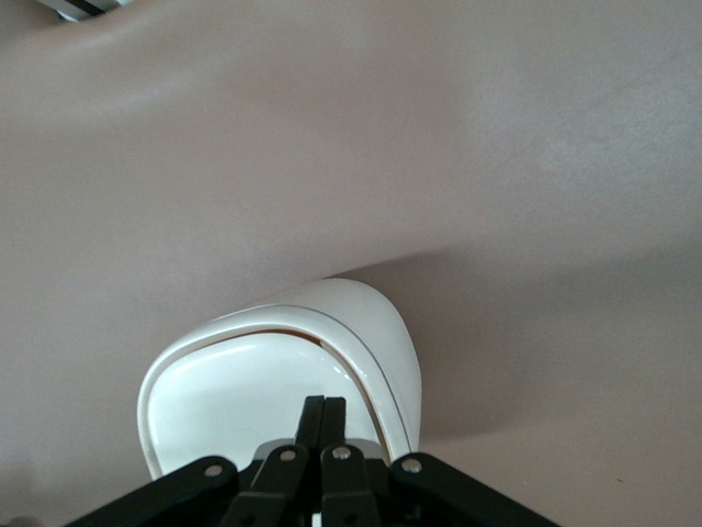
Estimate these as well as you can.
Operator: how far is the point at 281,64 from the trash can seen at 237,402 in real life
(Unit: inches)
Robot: approx. 9.4 inches
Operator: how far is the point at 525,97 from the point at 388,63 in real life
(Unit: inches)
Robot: approx. 3.7 inches
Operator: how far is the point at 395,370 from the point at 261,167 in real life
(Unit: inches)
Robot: approx. 7.5 inches
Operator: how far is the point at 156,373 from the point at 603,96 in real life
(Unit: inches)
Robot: approx. 11.9 inches
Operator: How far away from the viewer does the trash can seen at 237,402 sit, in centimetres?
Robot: approx. 18.9 centimetres
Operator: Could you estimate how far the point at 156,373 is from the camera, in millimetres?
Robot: approx. 202 millimetres
